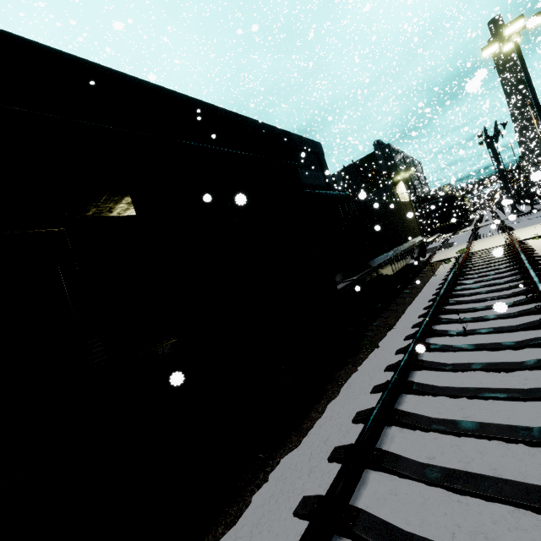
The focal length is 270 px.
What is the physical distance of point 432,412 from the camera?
11.7ft

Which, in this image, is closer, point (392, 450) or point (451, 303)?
point (392, 450)

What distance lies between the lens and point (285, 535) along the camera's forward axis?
102 inches

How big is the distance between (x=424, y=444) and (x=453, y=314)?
482 cm

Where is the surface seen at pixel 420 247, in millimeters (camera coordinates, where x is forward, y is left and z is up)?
(16547, -9178, 1422)

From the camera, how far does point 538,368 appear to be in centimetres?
370

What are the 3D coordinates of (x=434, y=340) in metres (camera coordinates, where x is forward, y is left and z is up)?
(5.72, -3.46, -1.47)

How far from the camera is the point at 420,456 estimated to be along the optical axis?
2.97 meters

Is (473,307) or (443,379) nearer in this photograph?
(443,379)

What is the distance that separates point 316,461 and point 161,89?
13084 mm

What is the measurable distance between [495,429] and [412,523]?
56.9 inches

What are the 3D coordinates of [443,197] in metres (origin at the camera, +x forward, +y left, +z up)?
(36.09, -23.07, 9.76)

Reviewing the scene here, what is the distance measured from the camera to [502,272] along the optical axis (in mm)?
9070

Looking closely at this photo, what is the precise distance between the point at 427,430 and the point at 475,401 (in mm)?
858

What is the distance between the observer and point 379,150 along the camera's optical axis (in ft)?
127

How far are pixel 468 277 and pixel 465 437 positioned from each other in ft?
28.0

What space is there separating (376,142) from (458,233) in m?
17.3

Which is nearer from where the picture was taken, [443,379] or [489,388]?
[489,388]

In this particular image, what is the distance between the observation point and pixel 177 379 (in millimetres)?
1838

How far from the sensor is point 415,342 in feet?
17.2

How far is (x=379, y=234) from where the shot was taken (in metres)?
11.7

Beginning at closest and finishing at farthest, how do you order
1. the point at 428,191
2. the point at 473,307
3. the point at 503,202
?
the point at 503,202 → the point at 473,307 → the point at 428,191

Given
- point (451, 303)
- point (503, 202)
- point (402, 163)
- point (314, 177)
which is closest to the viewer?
point (503, 202)
